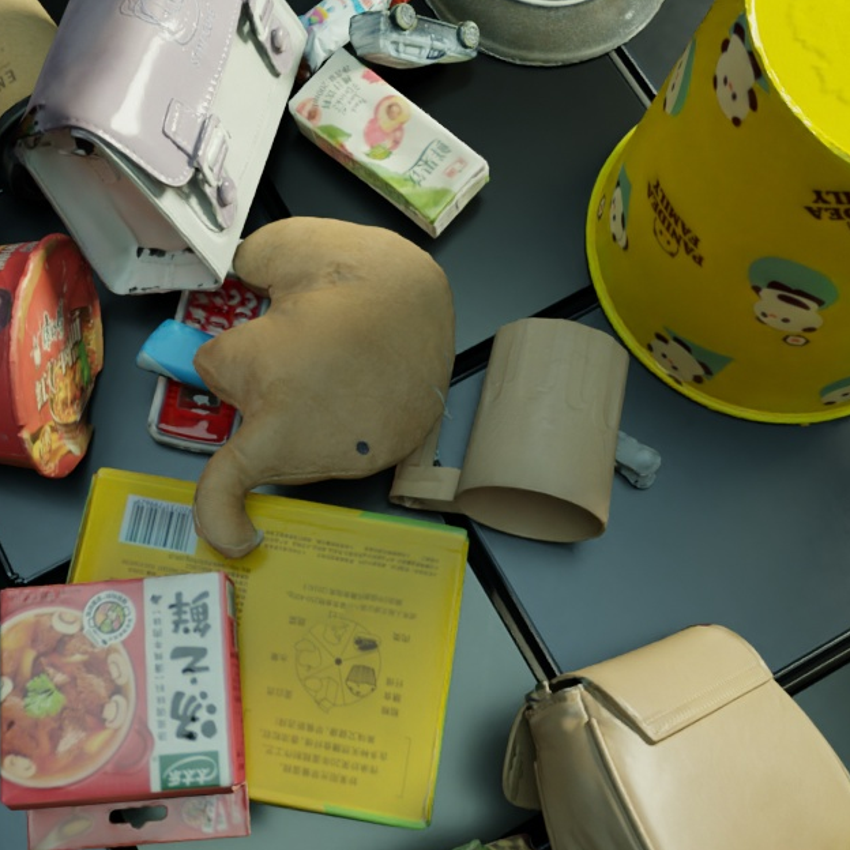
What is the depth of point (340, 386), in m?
0.644
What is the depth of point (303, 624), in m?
0.642
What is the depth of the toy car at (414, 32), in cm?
78.9
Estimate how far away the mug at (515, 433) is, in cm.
71.1
